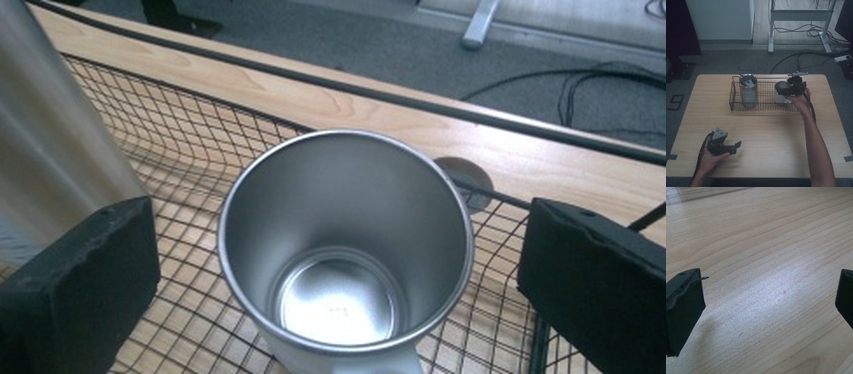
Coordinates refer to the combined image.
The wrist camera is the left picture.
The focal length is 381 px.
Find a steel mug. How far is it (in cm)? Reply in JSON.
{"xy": [345, 242], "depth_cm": 20.0}
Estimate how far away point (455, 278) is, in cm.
12.3
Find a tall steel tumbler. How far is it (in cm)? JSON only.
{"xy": [13, 117], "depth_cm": 14.4}
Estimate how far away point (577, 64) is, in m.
1.304
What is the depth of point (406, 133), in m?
0.293
